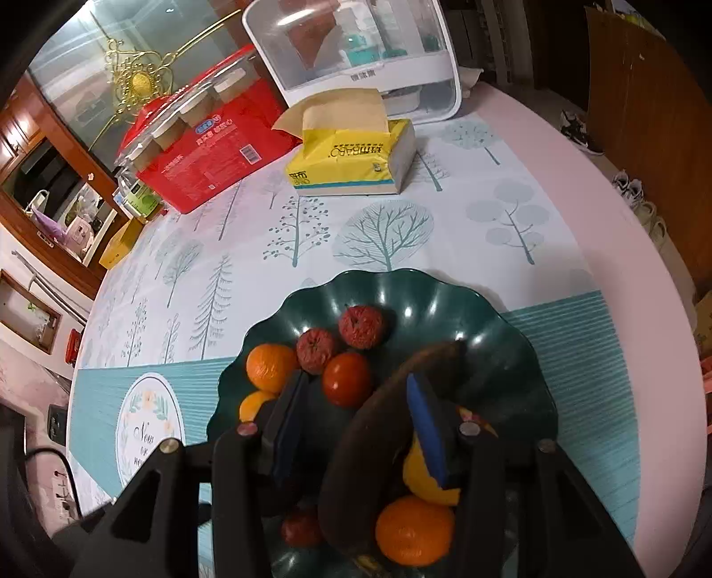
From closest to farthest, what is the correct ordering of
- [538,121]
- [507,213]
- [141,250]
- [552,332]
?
[552,332]
[507,213]
[538,121]
[141,250]

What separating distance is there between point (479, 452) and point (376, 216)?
0.240 meters

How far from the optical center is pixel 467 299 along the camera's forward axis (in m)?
0.164

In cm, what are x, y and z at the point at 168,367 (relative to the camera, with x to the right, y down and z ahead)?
(-23.4, 7.6, 27.2)

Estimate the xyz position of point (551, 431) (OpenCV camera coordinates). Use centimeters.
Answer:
(10.6, 6.9, 10.9)

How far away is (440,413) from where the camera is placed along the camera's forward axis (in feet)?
0.278

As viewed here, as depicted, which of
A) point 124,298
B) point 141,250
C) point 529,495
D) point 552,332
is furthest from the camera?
point 141,250

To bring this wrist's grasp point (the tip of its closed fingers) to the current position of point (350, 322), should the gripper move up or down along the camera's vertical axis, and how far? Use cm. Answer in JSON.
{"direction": "up", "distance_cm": 2.6}

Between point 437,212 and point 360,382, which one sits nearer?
point 360,382

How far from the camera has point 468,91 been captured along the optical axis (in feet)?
1.118

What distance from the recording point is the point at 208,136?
0.333 m

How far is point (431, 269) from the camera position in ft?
0.705

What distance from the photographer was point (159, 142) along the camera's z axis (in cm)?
30.8

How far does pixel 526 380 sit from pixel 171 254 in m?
0.529

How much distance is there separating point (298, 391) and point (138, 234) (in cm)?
79.7

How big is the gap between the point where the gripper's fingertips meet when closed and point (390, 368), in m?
0.057

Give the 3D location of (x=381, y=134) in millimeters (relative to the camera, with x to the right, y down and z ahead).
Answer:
(25, -179, 244)

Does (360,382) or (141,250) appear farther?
(141,250)

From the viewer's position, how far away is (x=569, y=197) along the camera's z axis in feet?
0.650

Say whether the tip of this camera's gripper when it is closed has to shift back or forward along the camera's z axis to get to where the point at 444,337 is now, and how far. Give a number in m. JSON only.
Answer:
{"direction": "forward", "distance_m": 0.043}

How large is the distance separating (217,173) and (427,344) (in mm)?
458

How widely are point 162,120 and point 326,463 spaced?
0.532 meters

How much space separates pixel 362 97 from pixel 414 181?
0.358ft

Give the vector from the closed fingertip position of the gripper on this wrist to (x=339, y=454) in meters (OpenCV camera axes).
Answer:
(-0.011, 0.046, 0.007)

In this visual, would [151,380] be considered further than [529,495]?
Yes

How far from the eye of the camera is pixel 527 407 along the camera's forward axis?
12.6 centimetres

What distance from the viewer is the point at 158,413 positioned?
0.799 feet
